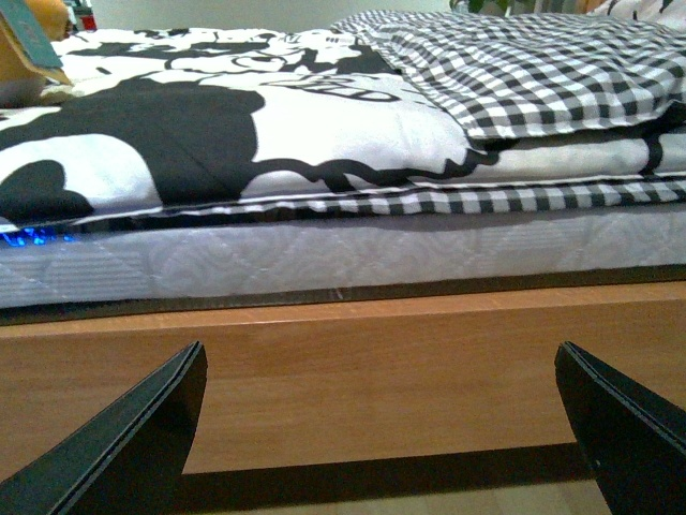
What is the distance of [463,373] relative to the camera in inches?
12.99

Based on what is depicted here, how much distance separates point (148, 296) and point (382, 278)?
0.160 metres

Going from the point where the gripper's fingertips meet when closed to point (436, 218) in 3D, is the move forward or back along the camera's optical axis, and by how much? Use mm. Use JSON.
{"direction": "forward", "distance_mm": 186}

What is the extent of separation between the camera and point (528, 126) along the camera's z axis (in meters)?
0.285

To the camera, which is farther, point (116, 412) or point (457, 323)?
point (457, 323)

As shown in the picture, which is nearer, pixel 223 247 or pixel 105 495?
pixel 105 495

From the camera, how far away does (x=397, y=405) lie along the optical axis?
34.2cm

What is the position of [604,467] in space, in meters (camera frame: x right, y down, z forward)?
(0.052, 0.041, 0.084)

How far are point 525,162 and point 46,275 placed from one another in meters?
0.320

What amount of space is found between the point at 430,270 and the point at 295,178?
0.385ft

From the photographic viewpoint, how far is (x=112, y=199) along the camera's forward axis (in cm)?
24.8

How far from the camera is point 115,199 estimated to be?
249 millimetres

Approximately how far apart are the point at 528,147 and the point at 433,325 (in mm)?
138

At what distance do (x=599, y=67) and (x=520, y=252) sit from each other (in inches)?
6.10

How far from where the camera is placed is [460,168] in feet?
0.918

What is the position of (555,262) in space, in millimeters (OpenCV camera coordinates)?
(157, 0, 313)

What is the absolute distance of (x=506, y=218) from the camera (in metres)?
0.291

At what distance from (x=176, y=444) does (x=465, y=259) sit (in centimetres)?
25.4

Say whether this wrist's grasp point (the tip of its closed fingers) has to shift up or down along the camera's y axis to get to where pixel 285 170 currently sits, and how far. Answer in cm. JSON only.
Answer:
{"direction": "up", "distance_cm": 7.9}

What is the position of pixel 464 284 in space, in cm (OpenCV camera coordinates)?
(8.9, 1.7, 31.4)

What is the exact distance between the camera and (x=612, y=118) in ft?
0.948

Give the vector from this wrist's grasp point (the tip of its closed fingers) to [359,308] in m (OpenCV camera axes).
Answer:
(0.004, 0.010, 0.200)

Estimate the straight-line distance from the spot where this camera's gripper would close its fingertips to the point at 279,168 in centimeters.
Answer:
18.6

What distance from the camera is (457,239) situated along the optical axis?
0.296 metres
